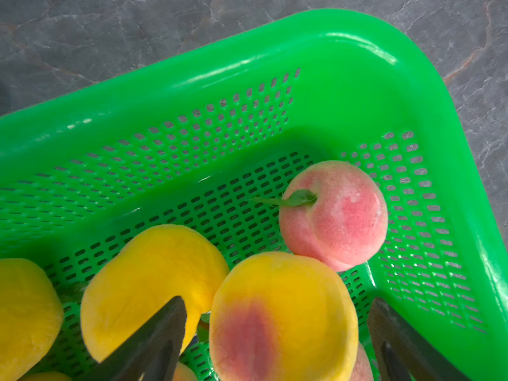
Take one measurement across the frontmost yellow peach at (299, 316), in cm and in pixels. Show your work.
True size ≈ 6.6 cm
Edges: (211, 316), (356, 316)
Apparent size = 356 - 211 = 145 px
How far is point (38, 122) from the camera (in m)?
0.081
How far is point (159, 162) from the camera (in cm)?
13.4
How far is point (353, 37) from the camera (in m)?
0.102
